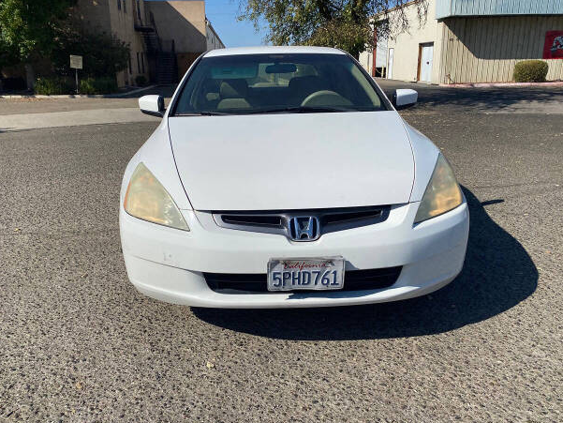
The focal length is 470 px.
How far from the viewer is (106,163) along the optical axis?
6710 mm

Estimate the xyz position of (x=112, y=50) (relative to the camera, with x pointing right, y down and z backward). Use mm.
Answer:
(-8352, -7980, -23245)

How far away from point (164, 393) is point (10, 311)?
1.23 m

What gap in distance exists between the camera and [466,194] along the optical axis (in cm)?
483

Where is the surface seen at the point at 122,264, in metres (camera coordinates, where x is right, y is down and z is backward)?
(-1.12, 0.37, -3.30)

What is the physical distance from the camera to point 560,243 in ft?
11.7

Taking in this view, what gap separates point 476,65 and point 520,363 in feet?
87.6

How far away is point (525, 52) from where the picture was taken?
25.5 meters

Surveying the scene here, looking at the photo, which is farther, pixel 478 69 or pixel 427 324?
pixel 478 69

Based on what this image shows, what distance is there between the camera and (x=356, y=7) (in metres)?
13.3

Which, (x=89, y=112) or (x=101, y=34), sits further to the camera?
(x=101, y=34)

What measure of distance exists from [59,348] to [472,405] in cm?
192

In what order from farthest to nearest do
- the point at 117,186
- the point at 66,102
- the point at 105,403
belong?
the point at 66,102
the point at 117,186
the point at 105,403

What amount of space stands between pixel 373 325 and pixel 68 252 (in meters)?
2.31

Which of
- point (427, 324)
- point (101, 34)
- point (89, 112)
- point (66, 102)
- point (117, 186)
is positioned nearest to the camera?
point (427, 324)

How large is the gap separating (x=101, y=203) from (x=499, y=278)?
367cm

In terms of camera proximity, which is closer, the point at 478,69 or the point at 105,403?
the point at 105,403

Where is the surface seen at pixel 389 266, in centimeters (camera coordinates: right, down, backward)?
(49, 25, -215)

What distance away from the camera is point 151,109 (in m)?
3.96

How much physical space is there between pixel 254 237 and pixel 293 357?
64cm

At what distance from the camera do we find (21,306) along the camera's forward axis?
2.72 meters

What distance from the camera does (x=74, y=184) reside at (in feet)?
18.2

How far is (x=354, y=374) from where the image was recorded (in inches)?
84.3
